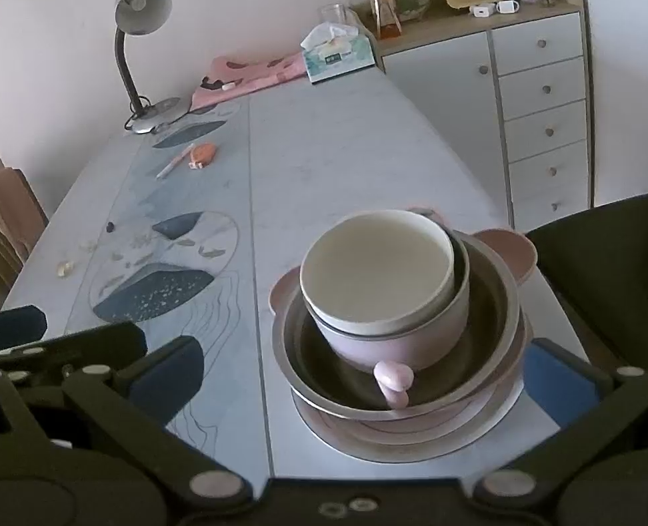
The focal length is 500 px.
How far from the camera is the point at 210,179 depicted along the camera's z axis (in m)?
0.874

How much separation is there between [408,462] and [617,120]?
126.0cm

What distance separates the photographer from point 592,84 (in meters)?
1.233

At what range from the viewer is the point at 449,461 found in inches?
13.81

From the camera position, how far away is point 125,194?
939 mm

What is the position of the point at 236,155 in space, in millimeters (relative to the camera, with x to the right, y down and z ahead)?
(-168, -202, 923)

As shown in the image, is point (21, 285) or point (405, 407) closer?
point (405, 407)

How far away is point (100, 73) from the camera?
136.5cm

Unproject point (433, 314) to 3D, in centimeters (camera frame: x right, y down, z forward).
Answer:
(7.2, 3.5, 32.4)

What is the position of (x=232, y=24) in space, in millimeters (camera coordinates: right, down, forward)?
(-285, -704, 1348)

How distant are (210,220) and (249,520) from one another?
0.723m

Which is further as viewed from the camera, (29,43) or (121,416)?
(29,43)

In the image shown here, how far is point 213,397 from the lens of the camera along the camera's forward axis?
0.473 metres

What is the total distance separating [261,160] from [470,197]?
41.3 centimetres

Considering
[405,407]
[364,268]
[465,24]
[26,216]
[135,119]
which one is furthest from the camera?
[26,216]

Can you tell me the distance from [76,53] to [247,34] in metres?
0.552

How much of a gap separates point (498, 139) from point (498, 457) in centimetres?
114.1

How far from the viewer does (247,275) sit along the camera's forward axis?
615 mm

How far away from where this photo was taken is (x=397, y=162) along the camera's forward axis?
28.60 inches

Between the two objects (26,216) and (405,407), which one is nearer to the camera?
(405,407)

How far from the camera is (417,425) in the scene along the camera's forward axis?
1.099 feet

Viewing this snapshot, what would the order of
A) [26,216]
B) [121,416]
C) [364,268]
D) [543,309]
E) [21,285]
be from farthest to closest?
[26,216]
[21,285]
[543,309]
[364,268]
[121,416]

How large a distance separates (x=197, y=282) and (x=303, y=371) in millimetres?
305
